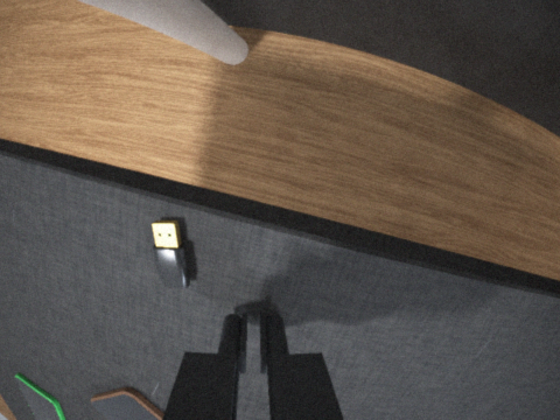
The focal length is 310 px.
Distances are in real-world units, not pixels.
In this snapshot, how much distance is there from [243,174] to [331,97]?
1.184ft

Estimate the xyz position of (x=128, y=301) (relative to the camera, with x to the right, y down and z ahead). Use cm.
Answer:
(-9.0, 5.5, 16.2)

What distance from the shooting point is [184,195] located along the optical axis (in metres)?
0.146

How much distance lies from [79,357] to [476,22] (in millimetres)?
635

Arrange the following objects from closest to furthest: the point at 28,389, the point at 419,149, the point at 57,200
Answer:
1. the point at 57,200
2. the point at 28,389
3. the point at 419,149

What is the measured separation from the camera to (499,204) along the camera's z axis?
2.885 ft

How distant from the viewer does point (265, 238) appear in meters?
0.138

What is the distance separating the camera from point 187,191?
0.151m

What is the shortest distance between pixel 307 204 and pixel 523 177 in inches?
31.00

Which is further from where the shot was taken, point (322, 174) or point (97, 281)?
point (322, 174)

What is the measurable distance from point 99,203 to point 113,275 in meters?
0.045

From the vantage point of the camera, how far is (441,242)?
94.6cm

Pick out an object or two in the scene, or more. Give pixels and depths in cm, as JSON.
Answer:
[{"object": "USB stick", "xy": [170, 254], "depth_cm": 13.6}, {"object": "phone", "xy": [40, 400], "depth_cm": 23.5}]

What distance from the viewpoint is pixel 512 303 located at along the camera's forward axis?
0.135m

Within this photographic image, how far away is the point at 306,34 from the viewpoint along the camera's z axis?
755mm

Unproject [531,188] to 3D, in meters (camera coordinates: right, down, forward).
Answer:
(0.909, -0.077, 0.844)

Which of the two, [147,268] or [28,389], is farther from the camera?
[28,389]

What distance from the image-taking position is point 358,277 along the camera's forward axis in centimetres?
13.9
